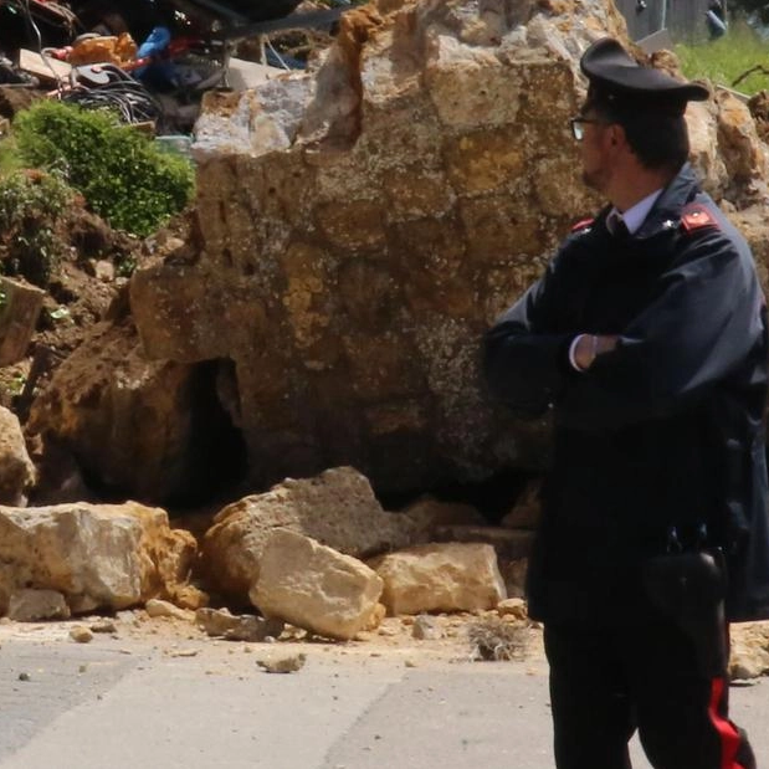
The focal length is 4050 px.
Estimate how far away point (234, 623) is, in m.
13.78
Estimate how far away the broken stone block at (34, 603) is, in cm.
1407.3
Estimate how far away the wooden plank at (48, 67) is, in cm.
3074.1
